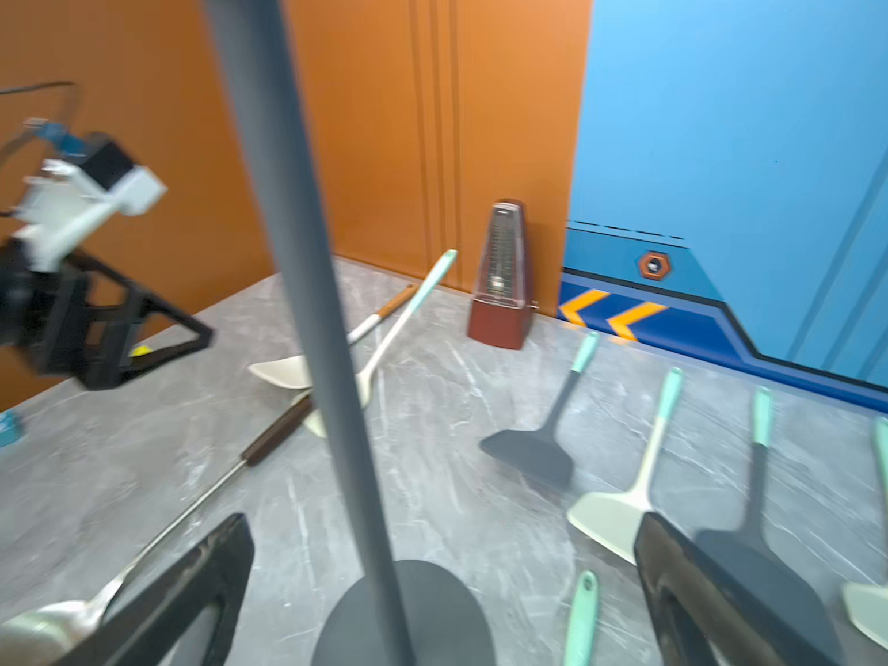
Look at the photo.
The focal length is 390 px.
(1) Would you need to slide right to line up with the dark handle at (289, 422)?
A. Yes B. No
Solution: B. No
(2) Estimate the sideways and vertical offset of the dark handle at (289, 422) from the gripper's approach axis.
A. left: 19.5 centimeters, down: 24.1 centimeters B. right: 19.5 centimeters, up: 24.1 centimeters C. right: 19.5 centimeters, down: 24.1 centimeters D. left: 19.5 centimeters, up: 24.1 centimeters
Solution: A. left: 19.5 centimeters, down: 24.1 centimeters
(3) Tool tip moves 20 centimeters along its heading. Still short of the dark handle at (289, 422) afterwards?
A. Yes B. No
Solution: A. Yes
